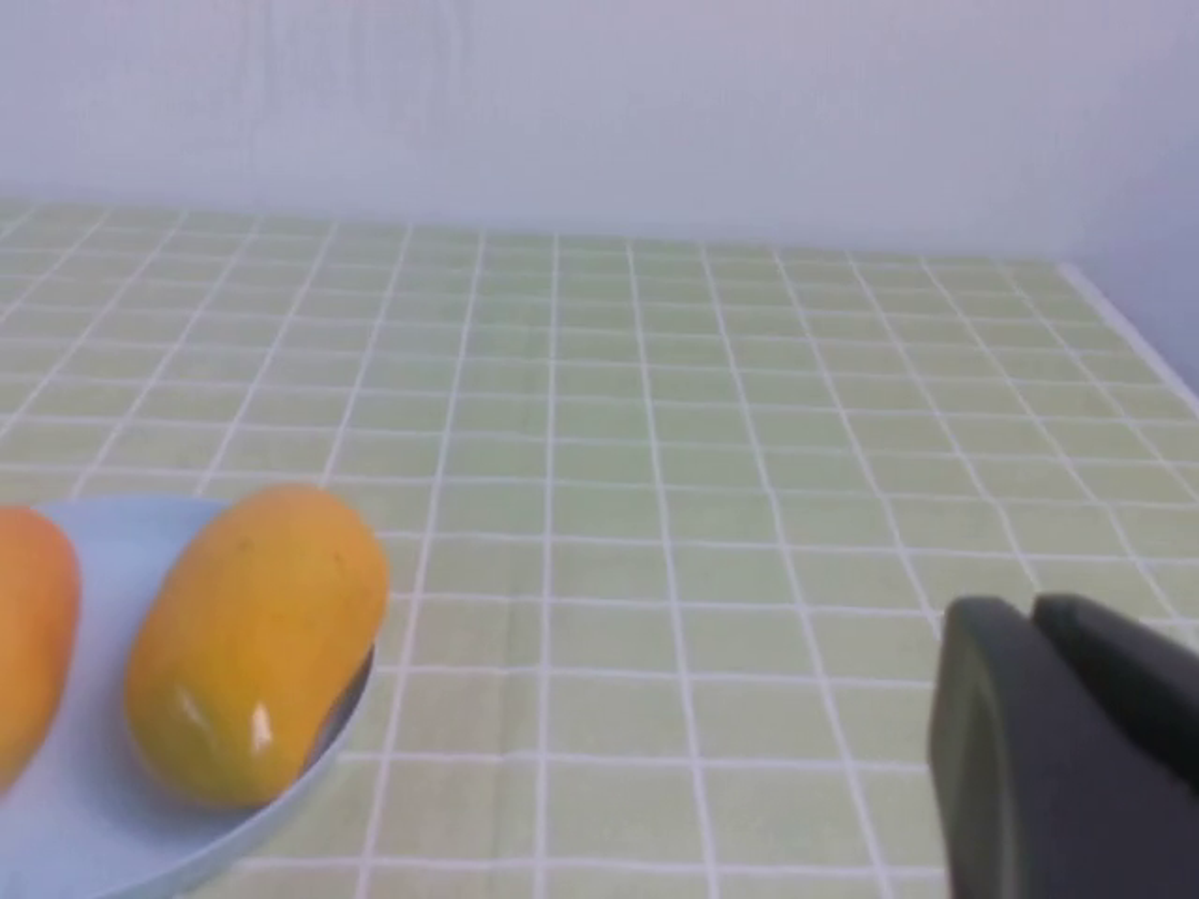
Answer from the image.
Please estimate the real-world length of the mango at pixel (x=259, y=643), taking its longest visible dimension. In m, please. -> My estimate is 0.105 m.
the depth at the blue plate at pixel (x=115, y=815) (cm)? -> About 32.9 cm.
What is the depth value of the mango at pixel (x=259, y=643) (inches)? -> Around 12.8 in.
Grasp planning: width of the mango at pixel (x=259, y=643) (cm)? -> I'd estimate 6.5 cm.
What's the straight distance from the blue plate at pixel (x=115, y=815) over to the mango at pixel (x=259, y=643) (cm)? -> Around 6.6 cm.
